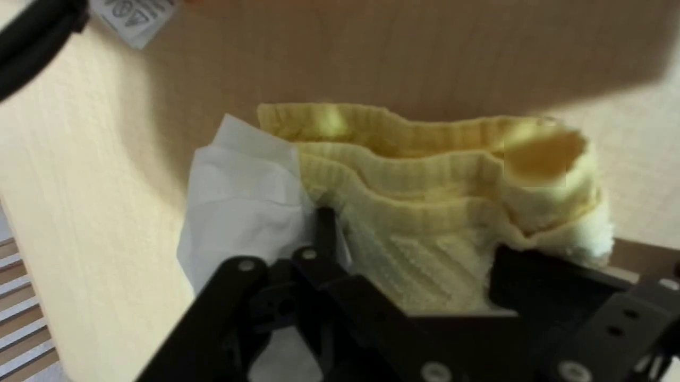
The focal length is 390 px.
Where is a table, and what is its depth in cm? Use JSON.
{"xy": [64, 211], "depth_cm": 34.1}
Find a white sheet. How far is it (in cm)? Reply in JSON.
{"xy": [238, 185], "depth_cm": 16.1}
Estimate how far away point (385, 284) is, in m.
0.161
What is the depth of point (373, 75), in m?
0.149
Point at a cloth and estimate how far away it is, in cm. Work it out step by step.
Location: (441, 170)
Endpoints: (317, 203), (613, 224)
Size in the image = √((613 - 317)² + (224 - 203)²) = 297 px
Real size ≈ 10.5 cm
Depth = focal length × real size / size in the image = 390 × 10.5 / 297 = 13.8 cm
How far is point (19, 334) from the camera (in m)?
0.612
